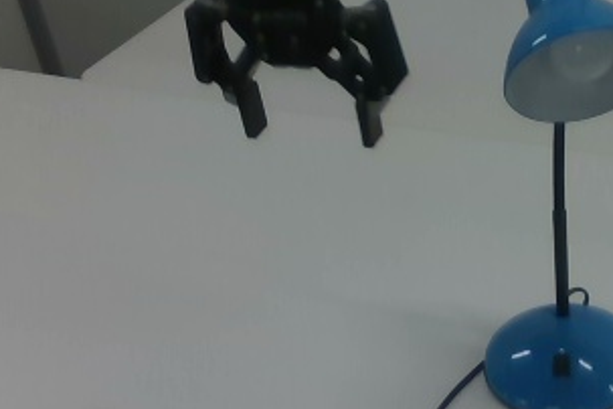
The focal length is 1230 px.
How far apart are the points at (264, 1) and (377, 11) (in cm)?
7.3
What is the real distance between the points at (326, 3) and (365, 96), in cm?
6.8
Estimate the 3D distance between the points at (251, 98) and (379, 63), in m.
0.118
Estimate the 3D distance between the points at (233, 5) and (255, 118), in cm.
11.4
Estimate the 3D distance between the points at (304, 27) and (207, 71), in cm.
9.1
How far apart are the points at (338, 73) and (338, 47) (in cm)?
3.1
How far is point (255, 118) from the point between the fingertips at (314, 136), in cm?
4.5
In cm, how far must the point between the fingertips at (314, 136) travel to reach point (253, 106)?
4.8
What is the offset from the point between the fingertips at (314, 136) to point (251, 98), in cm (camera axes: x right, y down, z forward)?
-4.4, -2.7, -0.2
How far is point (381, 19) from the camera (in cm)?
79.5
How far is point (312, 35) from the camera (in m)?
0.804
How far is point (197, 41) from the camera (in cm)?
83.9
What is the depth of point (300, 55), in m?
0.818
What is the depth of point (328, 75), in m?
0.812
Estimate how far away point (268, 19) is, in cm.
80.9
